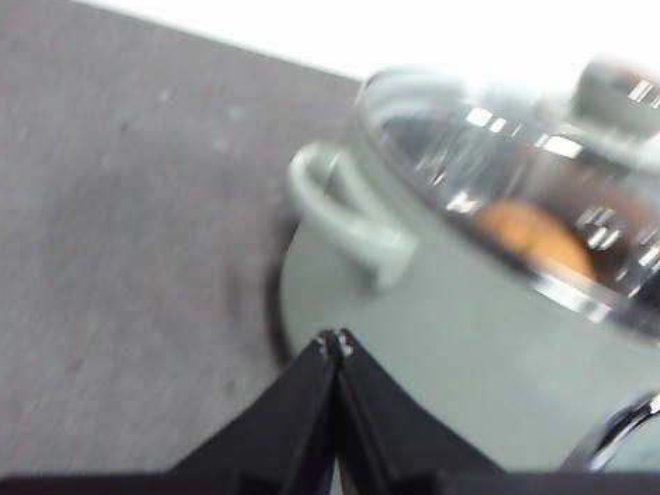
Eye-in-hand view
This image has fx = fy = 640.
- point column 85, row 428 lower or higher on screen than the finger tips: lower
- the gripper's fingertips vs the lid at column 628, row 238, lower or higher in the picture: lower
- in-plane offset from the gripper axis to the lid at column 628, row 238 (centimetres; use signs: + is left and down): [-19, 8]
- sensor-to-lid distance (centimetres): 40
